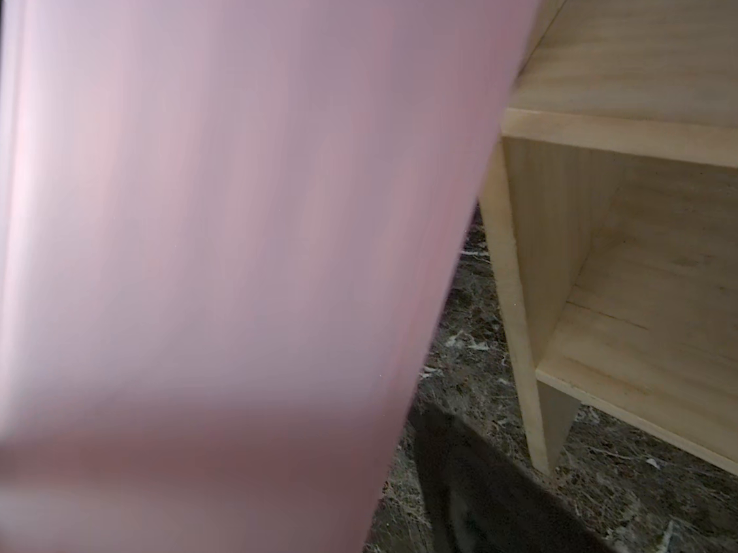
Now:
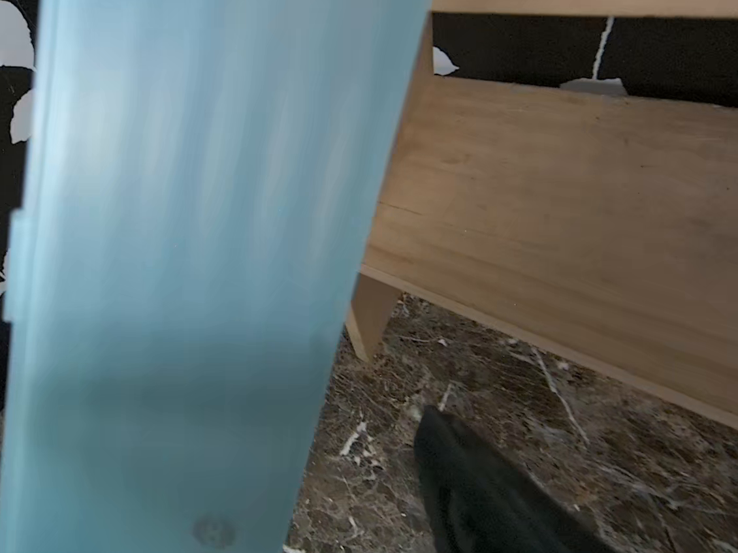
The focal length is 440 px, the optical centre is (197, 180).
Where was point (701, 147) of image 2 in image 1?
out of view
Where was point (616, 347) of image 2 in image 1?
out of view
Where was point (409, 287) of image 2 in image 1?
[646, 426]
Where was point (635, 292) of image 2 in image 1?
out of view
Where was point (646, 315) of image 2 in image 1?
out of view
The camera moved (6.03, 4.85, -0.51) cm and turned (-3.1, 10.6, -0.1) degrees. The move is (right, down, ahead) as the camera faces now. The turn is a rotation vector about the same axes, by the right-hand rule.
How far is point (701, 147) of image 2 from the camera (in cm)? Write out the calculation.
In image 1: out of view, so can't triangulate
Depth ≈ 29.2 cm
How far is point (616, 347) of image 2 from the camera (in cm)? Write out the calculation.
In image 1: out of view, so can't triangulate
Depth ≈ 24.6 cm
